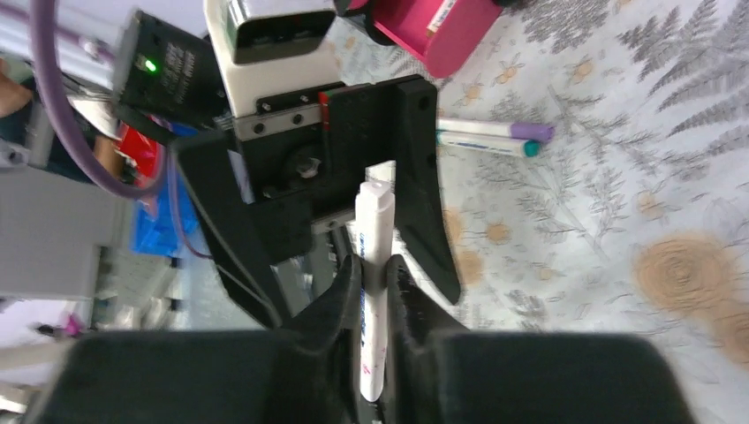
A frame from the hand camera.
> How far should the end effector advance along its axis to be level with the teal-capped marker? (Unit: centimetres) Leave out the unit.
16.4
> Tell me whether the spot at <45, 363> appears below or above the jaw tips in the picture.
Below
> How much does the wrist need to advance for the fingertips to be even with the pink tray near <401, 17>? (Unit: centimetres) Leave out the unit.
35.3
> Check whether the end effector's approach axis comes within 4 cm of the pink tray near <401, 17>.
Nope
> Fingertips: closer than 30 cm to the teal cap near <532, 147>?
Yep
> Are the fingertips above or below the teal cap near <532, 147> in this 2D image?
Below
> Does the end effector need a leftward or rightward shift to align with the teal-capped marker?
right
